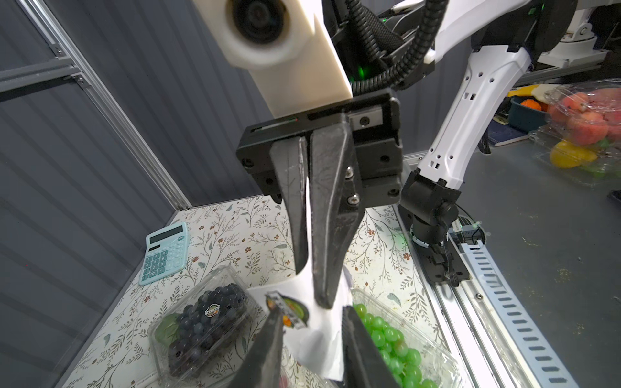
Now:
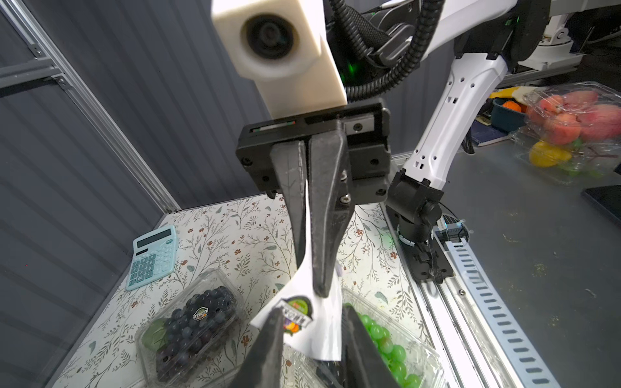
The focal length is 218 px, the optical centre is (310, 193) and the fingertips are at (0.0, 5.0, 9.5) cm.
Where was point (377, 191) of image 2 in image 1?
[389, 192]
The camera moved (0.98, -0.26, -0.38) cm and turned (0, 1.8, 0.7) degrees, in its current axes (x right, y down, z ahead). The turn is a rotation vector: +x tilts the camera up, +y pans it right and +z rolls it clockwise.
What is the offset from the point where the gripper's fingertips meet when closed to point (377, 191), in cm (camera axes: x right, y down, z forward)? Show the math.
Match in image 1: (389, 192)
Lens distortion: small
With the camera's turn undone = (389, 192) rotated by (0, -1.8, -0.7) degrees = (381, 191)
Parallax in x = 381 - 377 = 4 px, too small to triangulate
Depth ≈ 16.5 cm
Right of the camera = (x - centre x) * depth / focal length = (377 - 310) * 16.5 / 218 = 5.1 cm
Down from the camera = (y - centre y) * depth / focal length = (191 - 193) * 16.5 / 218 = -0.2 cm
From the fingertips = (right, down, depth) - fingertips = (5.1, -0.2, 16.5) - (0.0, 5.0, 9.5) = (5.1, -5.2, 7.0) cm
Would the fingertips close on that exact spot? no
